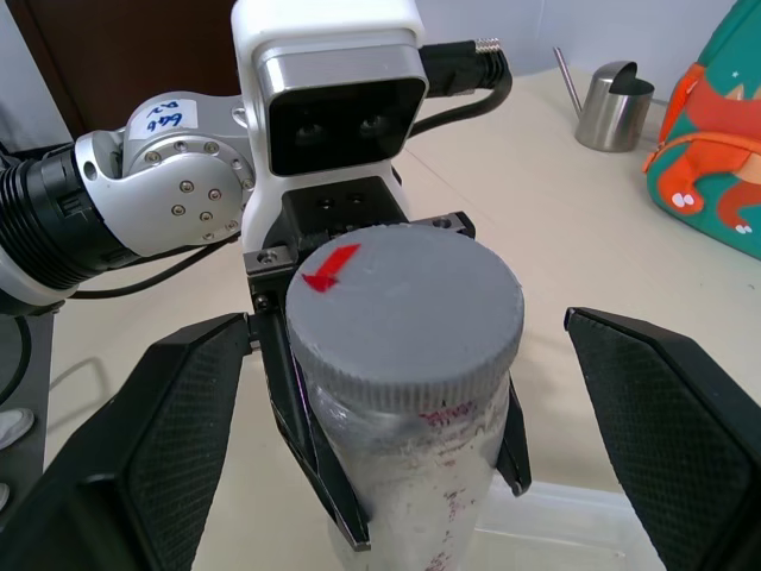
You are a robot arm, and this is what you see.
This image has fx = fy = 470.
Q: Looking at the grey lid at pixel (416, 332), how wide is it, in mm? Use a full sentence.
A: The grey lid at pixel (416, 332) is approximately 42 mm in width.
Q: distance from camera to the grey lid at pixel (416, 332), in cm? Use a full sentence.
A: Relative to the camera, the grey lid at pixel (416, 332) sits at a depth of 8.1 cm.
